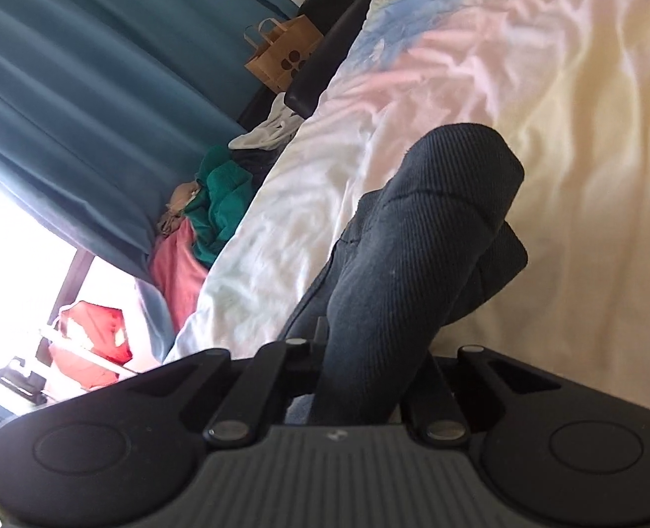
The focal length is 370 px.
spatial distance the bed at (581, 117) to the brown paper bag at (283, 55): 53.2 inches
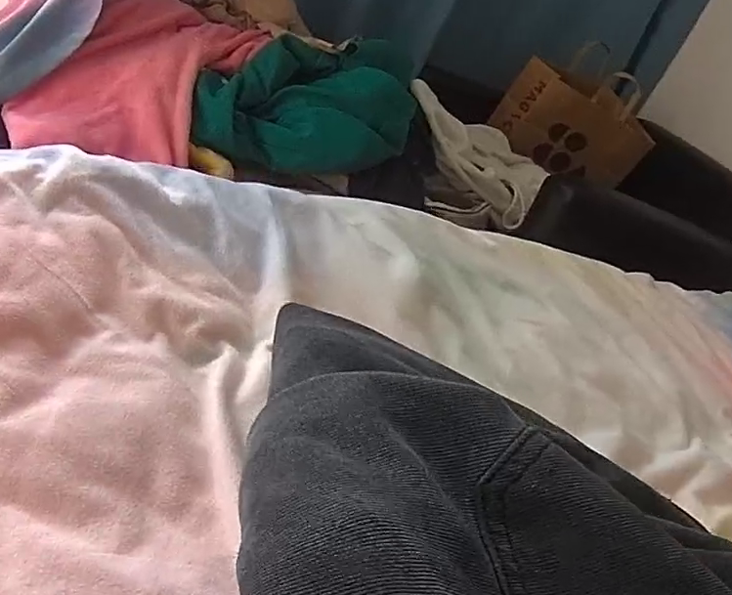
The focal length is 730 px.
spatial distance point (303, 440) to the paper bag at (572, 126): 58.5 inches
